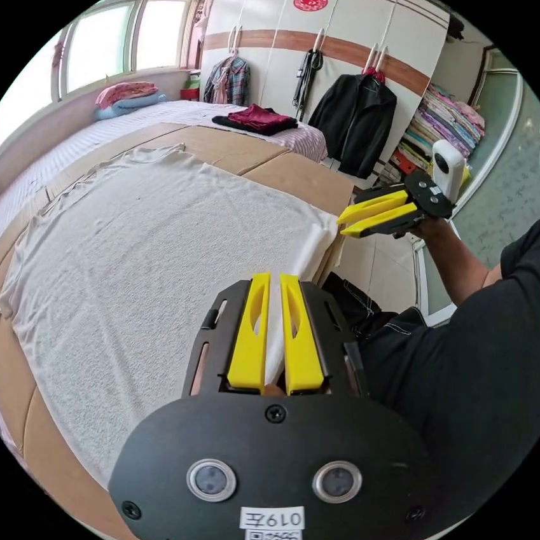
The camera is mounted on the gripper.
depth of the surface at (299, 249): 33.4 centimeters
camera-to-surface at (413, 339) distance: 24.2 centimeters
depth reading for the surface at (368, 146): 138.9 centimeters
